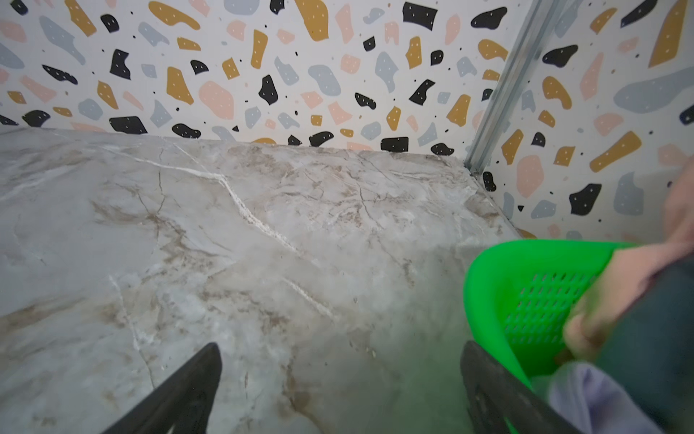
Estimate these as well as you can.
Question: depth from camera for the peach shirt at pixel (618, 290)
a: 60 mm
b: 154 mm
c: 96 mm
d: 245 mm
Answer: b

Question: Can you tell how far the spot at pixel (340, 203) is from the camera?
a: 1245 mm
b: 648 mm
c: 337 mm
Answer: c

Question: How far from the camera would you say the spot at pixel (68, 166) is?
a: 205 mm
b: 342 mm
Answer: b

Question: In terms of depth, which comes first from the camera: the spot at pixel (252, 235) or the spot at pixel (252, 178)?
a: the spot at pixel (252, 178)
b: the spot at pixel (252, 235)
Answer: b

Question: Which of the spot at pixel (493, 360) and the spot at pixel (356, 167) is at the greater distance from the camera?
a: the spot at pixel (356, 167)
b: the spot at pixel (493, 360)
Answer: a

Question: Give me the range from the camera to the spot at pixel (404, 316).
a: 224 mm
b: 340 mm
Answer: a

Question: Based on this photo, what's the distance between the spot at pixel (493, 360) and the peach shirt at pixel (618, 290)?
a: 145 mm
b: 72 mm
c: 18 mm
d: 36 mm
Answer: a

